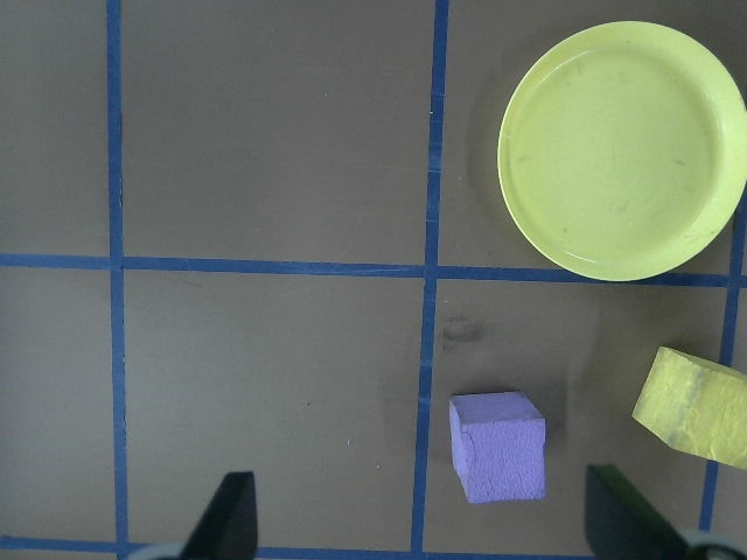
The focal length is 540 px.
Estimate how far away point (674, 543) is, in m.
0.109
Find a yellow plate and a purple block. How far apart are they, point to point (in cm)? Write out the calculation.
Yellow plate: at (623, 137), depth ≈ 40.6 cm
Purple block: at (496, 426), depth ≈ 36.9 cm
Gap in the image plane ≈ 23.3 cm
Depth gap = 40.6 − 36.9 = 3.7 cm
Total distance = √(gap in the image plane² + depth gap²) = √(23.3² + 3.7²) = 23.6 cm
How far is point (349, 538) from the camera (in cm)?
44.7
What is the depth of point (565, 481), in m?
0.442
